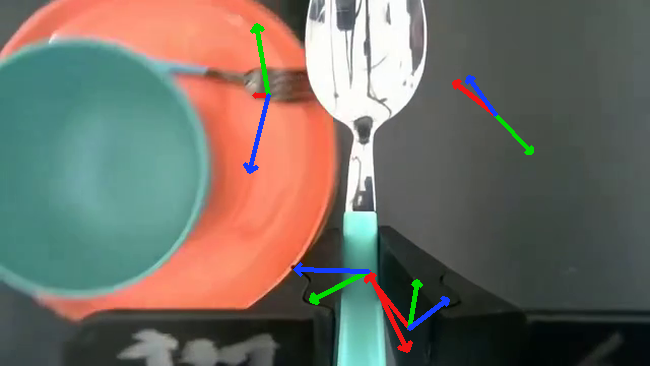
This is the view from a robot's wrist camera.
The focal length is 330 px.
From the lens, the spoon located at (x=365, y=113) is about 112 mm away.
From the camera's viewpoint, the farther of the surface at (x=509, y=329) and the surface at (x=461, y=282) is the surface at (x=461, y=282).
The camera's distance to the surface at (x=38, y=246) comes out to 207 mm.
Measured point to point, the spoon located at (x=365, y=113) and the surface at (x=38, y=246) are 231 mm apart.
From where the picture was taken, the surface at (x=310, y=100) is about 247 mm away.
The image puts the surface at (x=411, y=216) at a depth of 272 mm.
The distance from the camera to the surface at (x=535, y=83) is 275 mm.
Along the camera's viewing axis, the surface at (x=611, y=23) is 276 mm out.
